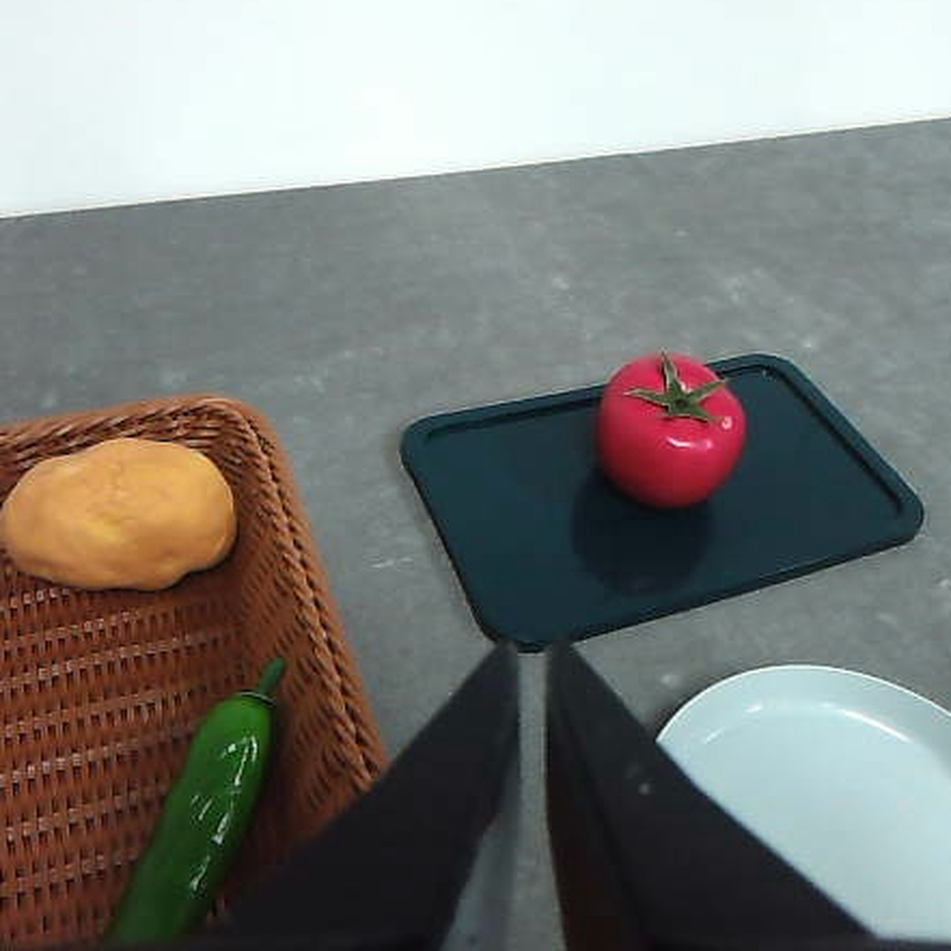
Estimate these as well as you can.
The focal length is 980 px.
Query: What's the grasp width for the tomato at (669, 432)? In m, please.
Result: around 0.081m
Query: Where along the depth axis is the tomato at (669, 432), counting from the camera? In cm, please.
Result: around 49.7cm
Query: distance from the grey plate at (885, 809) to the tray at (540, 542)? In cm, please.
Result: around 19.9cm
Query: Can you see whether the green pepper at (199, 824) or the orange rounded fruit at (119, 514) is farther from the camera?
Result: the orange rounded fruit
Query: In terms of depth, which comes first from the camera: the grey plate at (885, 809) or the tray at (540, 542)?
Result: the grey plate
